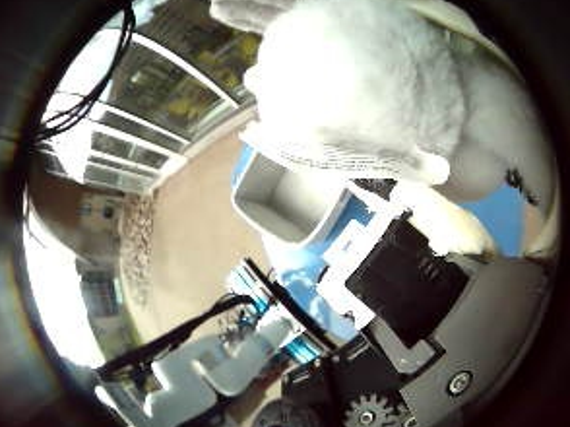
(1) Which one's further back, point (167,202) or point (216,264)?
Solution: point (167,202)
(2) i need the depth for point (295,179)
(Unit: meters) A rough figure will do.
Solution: around 0.5 m
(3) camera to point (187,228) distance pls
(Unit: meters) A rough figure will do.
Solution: around 2.1 m
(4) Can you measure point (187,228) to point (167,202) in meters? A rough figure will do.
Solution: around 1.1 m
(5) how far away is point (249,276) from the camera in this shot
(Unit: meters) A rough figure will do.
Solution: around 0.6 m
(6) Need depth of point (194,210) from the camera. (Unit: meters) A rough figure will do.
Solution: around 2.0 m
